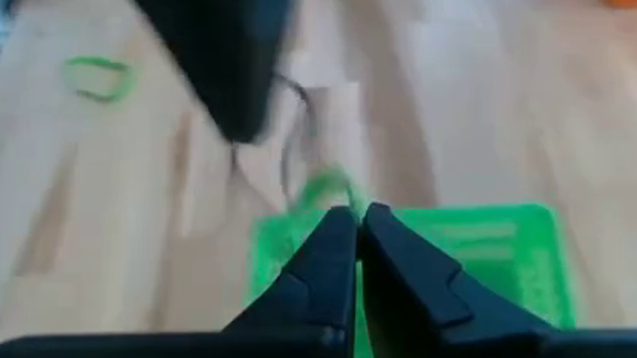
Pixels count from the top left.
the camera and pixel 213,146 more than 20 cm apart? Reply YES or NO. YES
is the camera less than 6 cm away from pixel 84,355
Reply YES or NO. YES
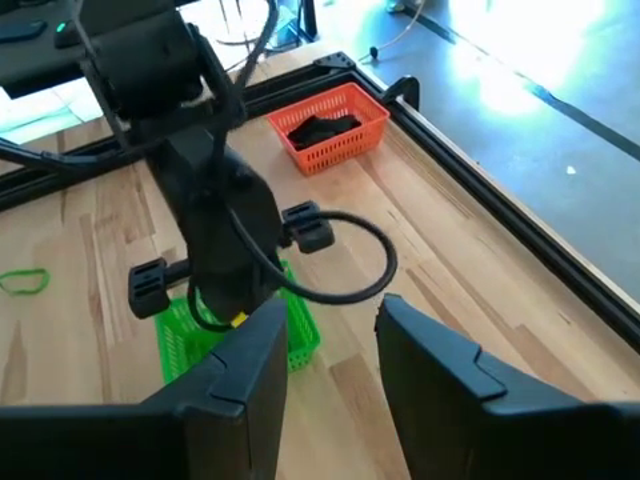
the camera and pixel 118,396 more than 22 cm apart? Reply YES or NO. YES
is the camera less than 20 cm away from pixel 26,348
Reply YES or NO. NO
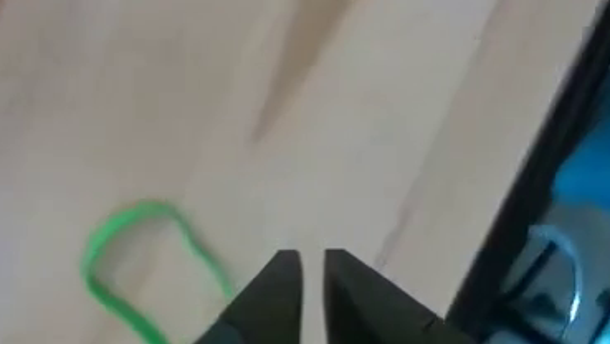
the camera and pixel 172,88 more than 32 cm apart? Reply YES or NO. NO
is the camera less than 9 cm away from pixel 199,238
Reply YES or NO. NO
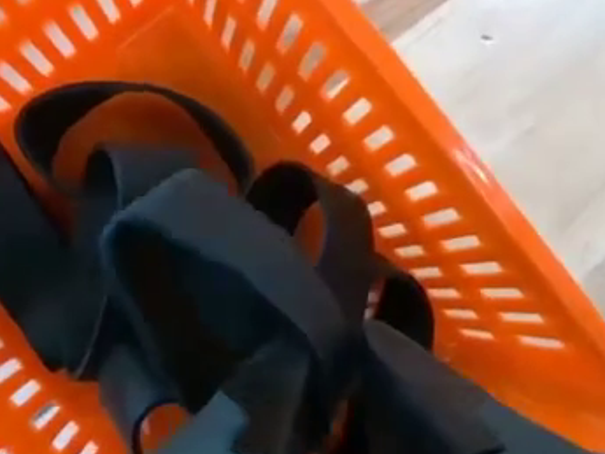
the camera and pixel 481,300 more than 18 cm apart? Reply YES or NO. NO
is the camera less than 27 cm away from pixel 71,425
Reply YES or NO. YES
